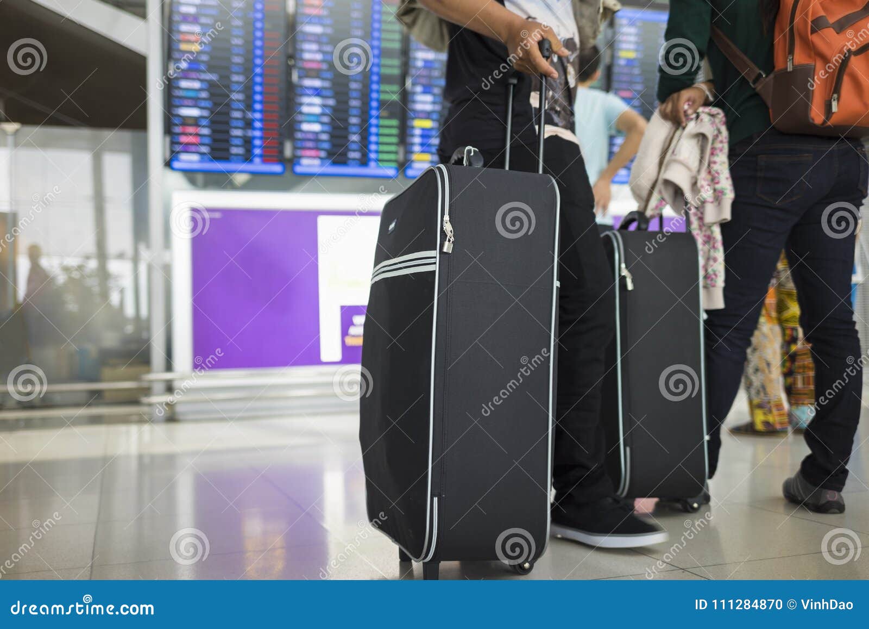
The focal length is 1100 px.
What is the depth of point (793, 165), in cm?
243.0
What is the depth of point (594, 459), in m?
2.253
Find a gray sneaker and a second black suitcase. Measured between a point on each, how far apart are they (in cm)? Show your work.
Gray sneaker: at (812, 496), depth ≈ 250.2 cm
Second black suitcase: at (656, 366), depth ≈ 246.4 cm
Difference in the image plane ≈ 46.8 cm
Depth difference = 250.2 - 246.4 = 3.8 cm
Total distance = √(difference in the image plane² + depth difference²) = √(46.8² + 3.8²) = 47.0 cm
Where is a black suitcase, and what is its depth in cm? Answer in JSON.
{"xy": [463, 367], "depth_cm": 192.9}
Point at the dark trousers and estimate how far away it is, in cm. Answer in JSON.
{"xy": [576, 322], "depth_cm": 224.4}
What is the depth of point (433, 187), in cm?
195.2
